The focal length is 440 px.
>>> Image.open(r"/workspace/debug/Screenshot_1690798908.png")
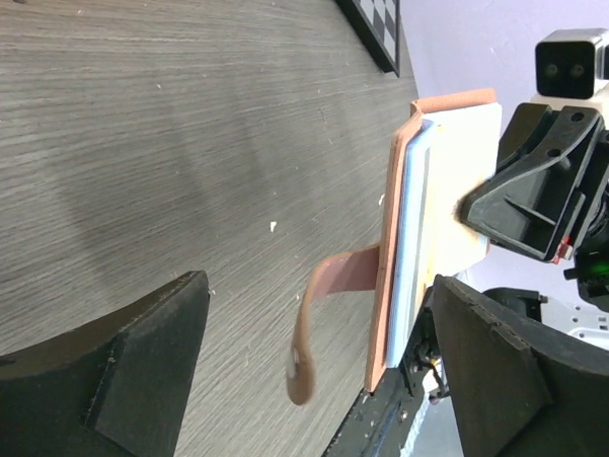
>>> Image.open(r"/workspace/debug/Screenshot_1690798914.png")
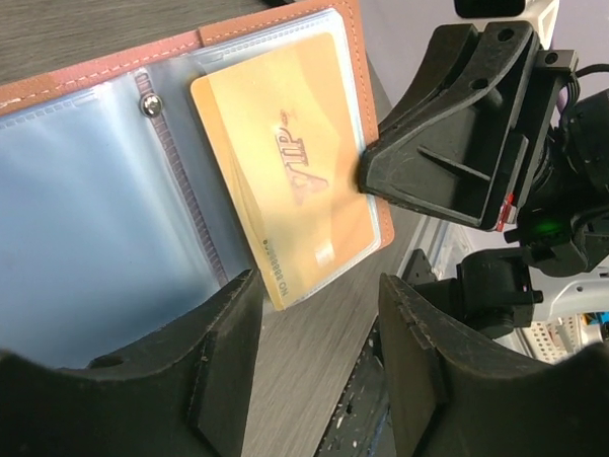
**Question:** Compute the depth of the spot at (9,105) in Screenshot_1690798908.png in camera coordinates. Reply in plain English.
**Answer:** About 19.6 cm from the camera.

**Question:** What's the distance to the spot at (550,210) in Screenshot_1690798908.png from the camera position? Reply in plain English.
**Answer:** The camera is 26.0 cm from the spot at (550,210) in Screenshot_1690798908.png.

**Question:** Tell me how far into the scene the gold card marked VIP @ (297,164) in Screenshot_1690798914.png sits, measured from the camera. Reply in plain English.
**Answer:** 14.9 cm, roughly.

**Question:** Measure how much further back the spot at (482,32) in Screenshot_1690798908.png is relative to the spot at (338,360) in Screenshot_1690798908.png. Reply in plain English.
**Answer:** By about 29.1 cm.

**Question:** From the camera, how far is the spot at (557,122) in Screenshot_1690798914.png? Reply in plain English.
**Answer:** It's 27.6 cm away.

